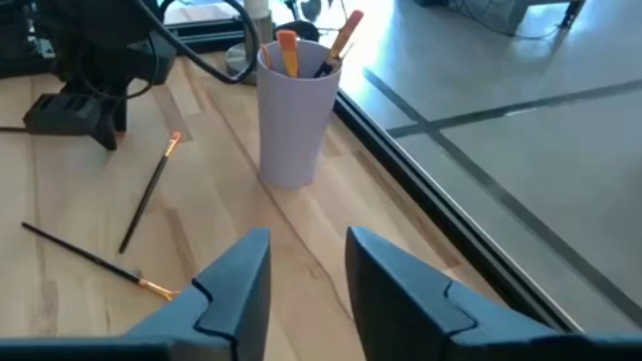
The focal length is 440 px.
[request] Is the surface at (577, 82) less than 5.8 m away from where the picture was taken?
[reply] Yes
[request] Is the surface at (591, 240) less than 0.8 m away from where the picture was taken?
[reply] No
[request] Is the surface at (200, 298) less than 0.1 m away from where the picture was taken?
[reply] Yes
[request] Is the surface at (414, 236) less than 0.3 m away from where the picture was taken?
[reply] No
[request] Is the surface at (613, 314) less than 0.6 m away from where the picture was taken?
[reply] No
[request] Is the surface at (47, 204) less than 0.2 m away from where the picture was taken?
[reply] No
